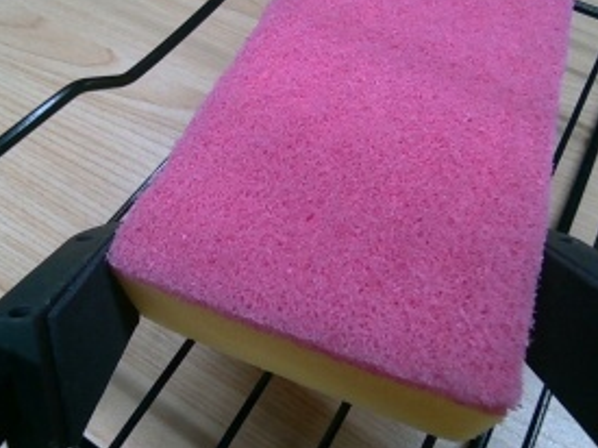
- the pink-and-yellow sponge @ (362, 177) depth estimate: 83 mm
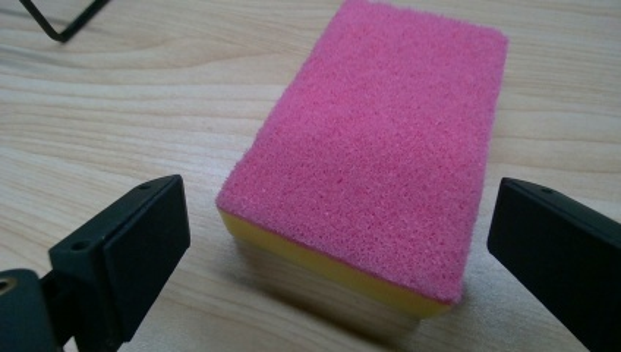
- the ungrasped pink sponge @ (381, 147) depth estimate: 97 mm
